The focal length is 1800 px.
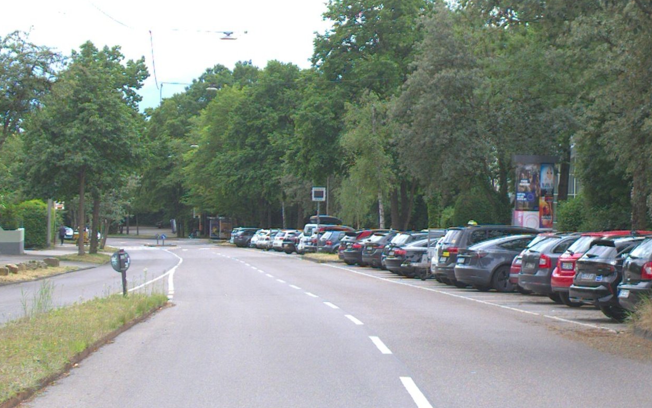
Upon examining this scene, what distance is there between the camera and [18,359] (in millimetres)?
17817

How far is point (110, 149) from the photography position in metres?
79.4

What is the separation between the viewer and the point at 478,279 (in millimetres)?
44237

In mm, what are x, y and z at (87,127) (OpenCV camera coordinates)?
(-10441, -3330, 78838)

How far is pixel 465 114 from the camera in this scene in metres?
65.7

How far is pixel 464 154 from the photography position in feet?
218

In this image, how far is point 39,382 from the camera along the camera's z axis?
1556 centimetres

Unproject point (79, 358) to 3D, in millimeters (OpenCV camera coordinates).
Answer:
(-2464, 1533, 17946)

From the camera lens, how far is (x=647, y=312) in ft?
80.6

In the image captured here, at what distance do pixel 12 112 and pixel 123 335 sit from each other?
26283 millimetres

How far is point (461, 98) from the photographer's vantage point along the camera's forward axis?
66139mm

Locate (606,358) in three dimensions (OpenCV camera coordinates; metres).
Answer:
(3.20, 1.75, 20.51)

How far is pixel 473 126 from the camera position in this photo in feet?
219

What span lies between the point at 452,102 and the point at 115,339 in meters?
45.4

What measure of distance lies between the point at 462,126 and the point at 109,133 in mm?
19862

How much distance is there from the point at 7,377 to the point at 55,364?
1.32 meters
